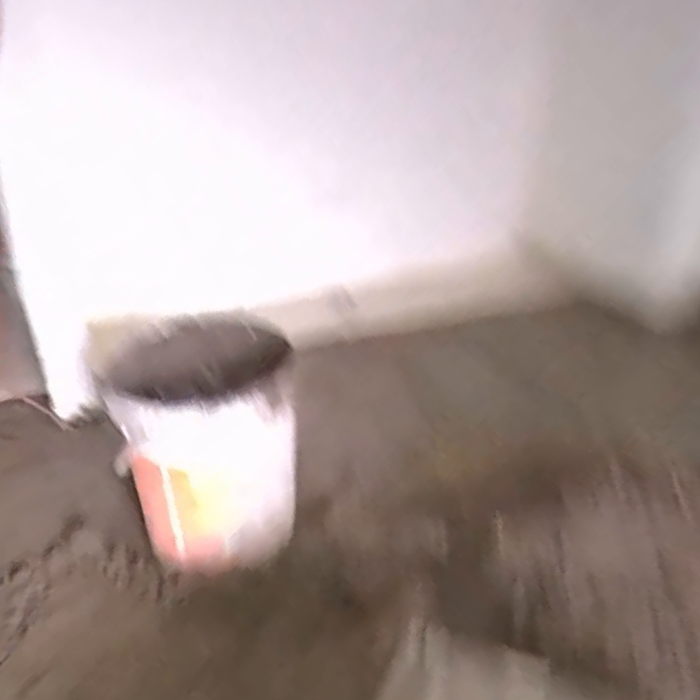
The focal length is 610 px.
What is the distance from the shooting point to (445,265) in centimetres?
165.3

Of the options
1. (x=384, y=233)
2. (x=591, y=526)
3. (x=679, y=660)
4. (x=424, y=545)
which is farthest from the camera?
(x=384, y=233)

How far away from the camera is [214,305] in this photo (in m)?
1.80

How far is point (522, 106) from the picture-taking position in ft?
3.31

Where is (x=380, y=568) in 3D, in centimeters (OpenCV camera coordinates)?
(5.1, 36.2, 101.3)

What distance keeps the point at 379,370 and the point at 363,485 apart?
435 millimetres

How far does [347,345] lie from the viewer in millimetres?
1694

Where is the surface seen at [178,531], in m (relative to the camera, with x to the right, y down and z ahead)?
(-0.270, 0.287, 0.964)

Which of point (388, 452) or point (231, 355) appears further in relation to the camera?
point (388, 452)

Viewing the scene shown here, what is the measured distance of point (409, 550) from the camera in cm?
104.0

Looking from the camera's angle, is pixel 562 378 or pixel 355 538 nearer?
pixel 355 538

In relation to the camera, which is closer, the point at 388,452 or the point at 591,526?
the point at 591,526

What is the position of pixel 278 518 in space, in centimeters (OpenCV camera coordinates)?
(-12.3, 28.7, 104.4)

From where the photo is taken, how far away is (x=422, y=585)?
3.184 feet

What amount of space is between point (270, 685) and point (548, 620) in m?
0.42

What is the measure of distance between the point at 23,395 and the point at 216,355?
511mm

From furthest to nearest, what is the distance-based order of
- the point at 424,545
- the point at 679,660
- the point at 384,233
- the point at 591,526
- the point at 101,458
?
the point at 384,233 → the point at 101,458 → the point at 424,545 → the point at 591,526 → the point at 679,660

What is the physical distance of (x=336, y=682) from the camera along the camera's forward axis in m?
0.91

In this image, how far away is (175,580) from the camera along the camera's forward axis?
1.00 metres

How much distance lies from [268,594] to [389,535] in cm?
22.9

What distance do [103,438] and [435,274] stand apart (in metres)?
0.94

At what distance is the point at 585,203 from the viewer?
116.4 centimetres

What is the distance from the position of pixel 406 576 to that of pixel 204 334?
541 millimetres
